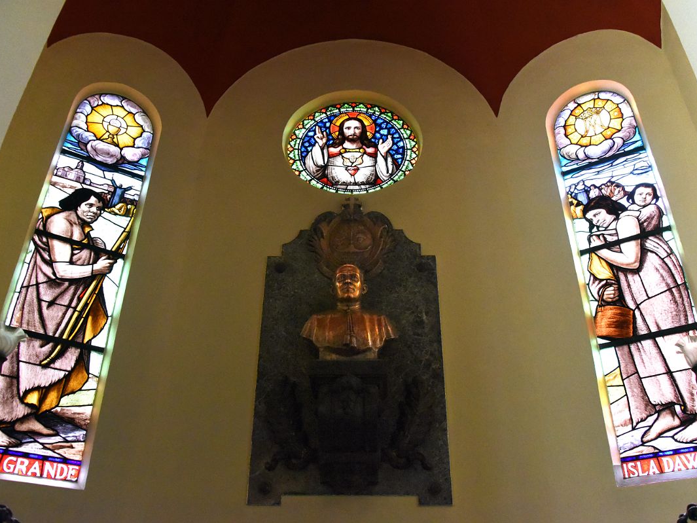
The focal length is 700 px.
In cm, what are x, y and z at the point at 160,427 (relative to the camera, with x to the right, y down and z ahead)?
(-141, 124, 532)

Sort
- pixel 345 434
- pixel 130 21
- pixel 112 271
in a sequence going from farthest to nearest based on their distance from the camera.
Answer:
pixel 130 21, pixel 112 271, pixel 345 434

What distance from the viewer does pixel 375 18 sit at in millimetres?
7457

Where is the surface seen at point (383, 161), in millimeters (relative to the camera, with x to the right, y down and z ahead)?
(342, -985, 6916)

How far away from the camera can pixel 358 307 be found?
5464 mm

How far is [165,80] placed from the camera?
7.00 meters

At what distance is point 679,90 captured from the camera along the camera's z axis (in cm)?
614

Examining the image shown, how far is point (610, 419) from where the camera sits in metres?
5.13

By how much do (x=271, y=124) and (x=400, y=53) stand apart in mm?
1654

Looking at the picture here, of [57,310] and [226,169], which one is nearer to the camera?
[57,310]

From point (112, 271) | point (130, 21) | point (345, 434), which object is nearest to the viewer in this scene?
point (345, 434)

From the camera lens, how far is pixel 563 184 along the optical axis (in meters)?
6.39

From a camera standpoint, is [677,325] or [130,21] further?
[130,21]

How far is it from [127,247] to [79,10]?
2.38m

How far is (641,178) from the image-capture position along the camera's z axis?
6.08m

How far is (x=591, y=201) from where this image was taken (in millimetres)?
6164

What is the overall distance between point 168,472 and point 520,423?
2597 millimetres

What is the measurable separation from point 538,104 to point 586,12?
1039 millimetres

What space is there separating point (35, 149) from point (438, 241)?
11.2 ft

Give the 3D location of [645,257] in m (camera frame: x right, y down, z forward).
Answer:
(2.41, -0.03, 5.65)

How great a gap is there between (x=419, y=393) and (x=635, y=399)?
159 cm

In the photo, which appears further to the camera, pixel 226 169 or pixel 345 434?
pixel 226 169

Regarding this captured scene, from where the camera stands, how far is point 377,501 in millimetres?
5023
